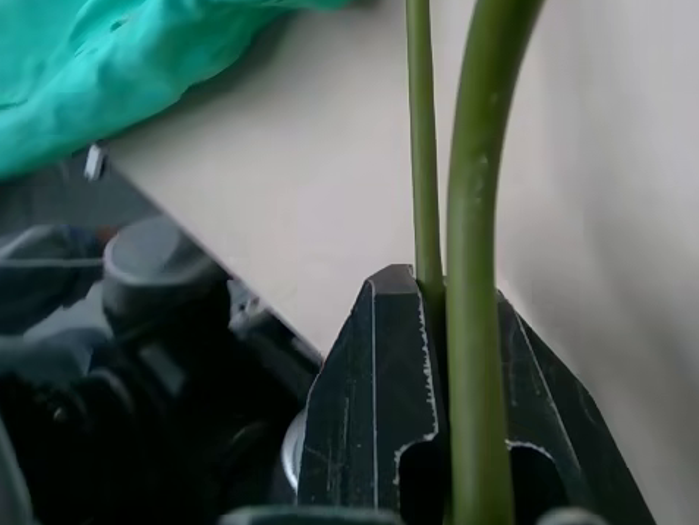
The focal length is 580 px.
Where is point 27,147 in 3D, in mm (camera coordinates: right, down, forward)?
(-132, -47, 244)

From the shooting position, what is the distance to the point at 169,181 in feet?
0.718

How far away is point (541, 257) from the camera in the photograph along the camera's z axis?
124mm

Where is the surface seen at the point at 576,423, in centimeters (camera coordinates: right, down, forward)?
(2.5, 1.8, 6.2)

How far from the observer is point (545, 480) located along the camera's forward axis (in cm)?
5.9

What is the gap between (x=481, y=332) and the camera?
62 millimetres

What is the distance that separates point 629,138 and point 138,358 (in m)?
0.357

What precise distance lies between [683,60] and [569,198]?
3.3 cm

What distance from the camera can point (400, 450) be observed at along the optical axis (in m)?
0.058

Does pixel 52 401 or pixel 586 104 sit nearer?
pixel 586 104

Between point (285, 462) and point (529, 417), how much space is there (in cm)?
30.1

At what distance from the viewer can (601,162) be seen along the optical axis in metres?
0.115

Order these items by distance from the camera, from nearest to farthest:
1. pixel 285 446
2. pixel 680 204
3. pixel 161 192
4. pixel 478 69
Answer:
pixel 478 69 → pixel 680 204 → pixel 161 192 → pixel 285 446

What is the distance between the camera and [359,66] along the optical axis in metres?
0.150

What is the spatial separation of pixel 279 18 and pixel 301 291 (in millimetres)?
80

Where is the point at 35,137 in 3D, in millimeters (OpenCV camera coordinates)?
(-125, -50, 238)

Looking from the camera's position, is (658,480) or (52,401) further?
(52,401)

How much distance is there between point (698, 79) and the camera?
10.3cm

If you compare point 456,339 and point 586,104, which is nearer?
point 456,339

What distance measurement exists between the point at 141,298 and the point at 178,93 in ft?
0.828

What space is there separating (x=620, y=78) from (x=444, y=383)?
0.264ft

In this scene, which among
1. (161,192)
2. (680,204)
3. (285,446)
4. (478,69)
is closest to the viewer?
(478,69)

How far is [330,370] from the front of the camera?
0.070m
